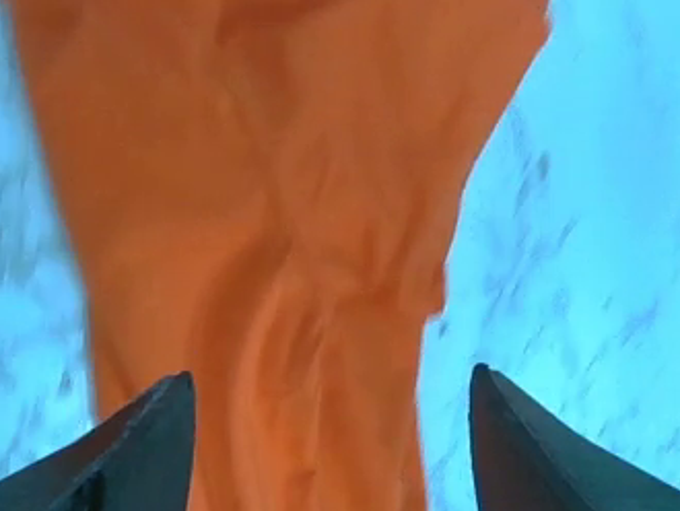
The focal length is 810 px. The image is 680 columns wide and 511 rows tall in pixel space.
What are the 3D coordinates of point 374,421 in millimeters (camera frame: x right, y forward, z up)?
(15, 365, -76)

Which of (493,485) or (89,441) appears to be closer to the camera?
(89,441)

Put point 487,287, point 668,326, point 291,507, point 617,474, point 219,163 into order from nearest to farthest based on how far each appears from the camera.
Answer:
1. point 617,474
2. point 219,163
3. point 291,507
4. point 487,287
5. point 668,326

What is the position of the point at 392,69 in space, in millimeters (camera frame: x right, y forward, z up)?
(22, 350, 79)

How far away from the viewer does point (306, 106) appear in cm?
32.9

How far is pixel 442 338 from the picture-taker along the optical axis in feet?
1.307

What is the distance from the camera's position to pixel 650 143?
1.496 ft

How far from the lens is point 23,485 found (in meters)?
0.092

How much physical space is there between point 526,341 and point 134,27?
0.253 meters

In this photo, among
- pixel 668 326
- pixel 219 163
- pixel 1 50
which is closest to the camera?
pixel 1 50

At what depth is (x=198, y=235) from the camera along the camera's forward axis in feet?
1.022

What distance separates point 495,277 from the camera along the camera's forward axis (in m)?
0.411

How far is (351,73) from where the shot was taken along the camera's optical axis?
33.9cm

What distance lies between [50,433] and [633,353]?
0.331 m

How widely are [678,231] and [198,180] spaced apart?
307 mm

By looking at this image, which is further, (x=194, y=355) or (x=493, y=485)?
(x=194, y=355)

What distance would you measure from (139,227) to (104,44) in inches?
2.63

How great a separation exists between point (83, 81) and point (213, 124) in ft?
0.162

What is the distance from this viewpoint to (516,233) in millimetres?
413

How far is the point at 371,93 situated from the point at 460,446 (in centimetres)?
18.6

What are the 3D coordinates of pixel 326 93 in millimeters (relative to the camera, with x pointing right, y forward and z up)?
(-5, 333, 66)

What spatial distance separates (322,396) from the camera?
349mm

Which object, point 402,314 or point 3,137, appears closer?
point 3,137
